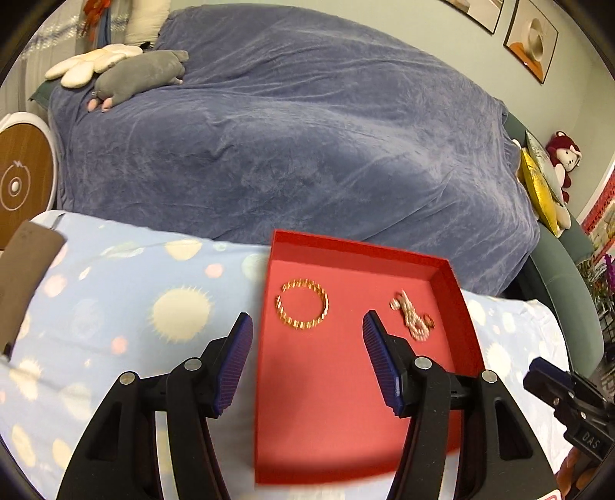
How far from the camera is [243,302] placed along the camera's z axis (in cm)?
24.3

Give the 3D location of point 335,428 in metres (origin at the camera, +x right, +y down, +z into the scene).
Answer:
(0.024, 0.157, 0.178)

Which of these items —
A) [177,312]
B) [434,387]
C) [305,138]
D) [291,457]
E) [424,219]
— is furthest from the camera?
[424,219]

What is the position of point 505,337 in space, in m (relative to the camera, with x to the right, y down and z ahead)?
(0.350, 0.140, 0.298)

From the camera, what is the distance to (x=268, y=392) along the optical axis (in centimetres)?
18.9

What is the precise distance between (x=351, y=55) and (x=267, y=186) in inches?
28.92

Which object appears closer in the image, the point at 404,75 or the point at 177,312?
the point at 177,312

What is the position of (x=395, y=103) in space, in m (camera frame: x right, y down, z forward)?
(0.371, -0.660, 0.812)

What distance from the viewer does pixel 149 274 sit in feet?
0.74

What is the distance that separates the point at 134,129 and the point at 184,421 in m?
0.82

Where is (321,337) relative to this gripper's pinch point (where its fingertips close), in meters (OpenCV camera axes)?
(0.013, 0.047, 0.108)

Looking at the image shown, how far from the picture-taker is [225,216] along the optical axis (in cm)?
71.0

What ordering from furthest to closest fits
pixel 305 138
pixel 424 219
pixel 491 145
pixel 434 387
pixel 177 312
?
1. pixel 491 145
2. pixel 424 219
3. pixel 305 138
4. pixel 177 312
5. pixel 434 387

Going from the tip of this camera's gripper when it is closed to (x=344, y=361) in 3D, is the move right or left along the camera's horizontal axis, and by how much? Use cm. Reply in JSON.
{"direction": "right", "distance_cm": 3.7}

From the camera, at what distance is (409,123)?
843mm

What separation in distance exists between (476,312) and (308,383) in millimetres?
305

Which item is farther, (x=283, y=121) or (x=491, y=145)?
(x=491, y=145)

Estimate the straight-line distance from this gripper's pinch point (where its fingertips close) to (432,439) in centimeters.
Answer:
9.5

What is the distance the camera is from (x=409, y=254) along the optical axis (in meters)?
0.28

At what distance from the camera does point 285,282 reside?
0.27 m

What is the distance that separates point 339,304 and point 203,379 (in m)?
0.22

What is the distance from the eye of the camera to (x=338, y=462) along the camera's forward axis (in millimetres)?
156

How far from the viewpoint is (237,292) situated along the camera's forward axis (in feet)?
0.81

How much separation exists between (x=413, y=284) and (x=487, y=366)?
18.2cm

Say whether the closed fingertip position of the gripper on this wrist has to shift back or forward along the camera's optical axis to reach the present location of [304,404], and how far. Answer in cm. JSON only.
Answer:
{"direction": "forward", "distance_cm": 5.8}

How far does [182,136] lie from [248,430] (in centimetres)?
70.6

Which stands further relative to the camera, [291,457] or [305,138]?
[305,138]
